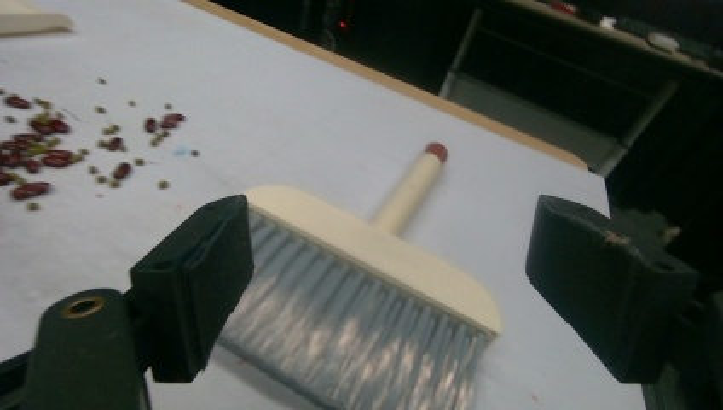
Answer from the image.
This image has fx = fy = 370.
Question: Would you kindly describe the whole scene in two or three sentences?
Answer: A white table with a light brown edge holds a cream brush with grey bristles and a handle with a reddish tip. Dark red beans and small green ones are scattered on the left, near part of a cream object at the top corner. Two black gripper fingers reach in from the sides, and the background beyond the table is dark.

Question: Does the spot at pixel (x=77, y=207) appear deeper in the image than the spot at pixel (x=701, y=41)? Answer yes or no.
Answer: No.

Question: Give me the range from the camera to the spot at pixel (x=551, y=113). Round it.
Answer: Approx. 1.61 meters.

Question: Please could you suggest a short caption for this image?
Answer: Gripper over brush and scattered beans

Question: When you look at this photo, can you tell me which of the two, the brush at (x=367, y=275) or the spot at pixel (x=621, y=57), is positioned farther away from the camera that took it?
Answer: The spot at pixel (x=621, y=57).

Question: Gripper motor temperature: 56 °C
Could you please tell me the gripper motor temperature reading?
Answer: The gripper motor temperature is 56 °C.

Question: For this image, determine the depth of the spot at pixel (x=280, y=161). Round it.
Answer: Approx. 0.29 meters.

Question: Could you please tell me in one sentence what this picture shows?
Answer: A cream-coloured brush with grey bristles lies on a white tabletop between two dark gripper fingers, with scattered beans off to the left.

